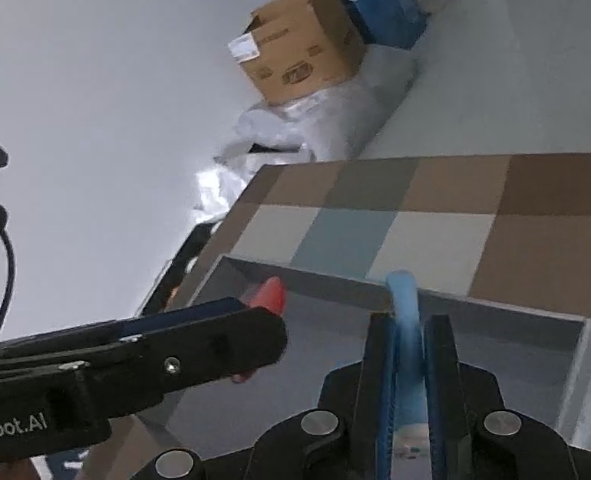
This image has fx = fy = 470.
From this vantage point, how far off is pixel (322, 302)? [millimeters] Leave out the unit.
217

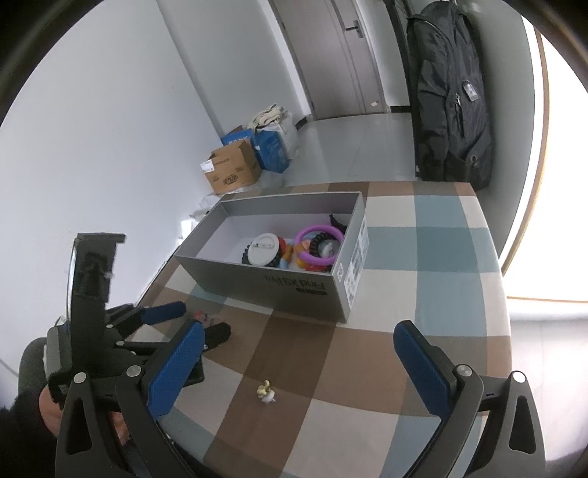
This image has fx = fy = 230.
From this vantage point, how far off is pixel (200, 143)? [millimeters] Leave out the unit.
1113

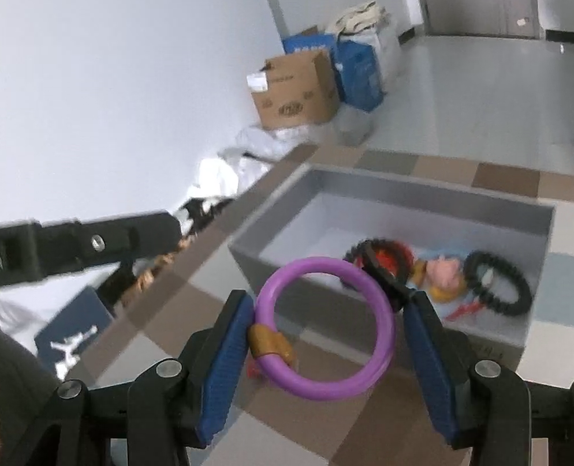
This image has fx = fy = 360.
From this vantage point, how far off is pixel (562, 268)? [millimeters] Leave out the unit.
190

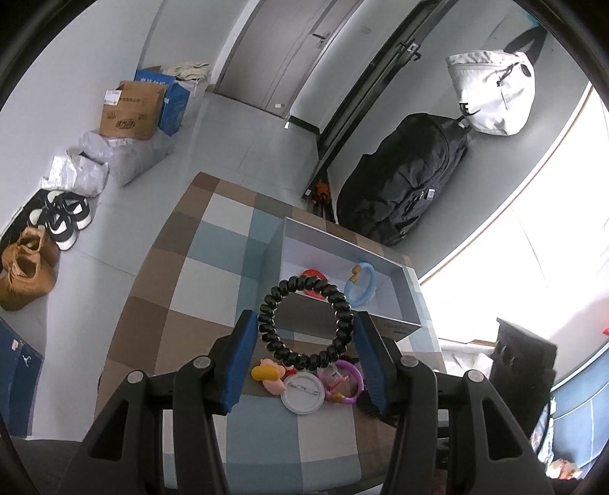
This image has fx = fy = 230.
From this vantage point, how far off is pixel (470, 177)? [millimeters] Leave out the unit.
455

